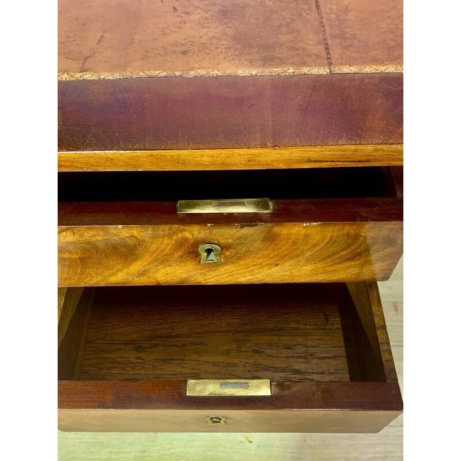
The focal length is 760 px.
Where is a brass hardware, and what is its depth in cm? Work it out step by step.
Position in the image: (226, 206)
Endpoints: (177, 206), (269, 205)
Apparent size = √((269 - 177)² + (206 - 205)²) = 92 px
Actual size ≈ 7.4 cm
Depth = focal length × actual size / apparent size = 760 × 7.4 / 92 = 61.1 cm
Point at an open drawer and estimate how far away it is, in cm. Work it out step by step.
Position in the image: (233, 229)
Endpoints: (60, 231), (401, 222)
Apparent size = √((401 - 60)² + (231 - 222)²) = 341 px
Actual size ≈ 28.6 cm
Depth = focal length × actual size / apparent size = 760 × 28.6 / 341 = 63.7 cm
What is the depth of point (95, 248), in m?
0.625
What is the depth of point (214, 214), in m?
0.604
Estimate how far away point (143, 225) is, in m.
0.598
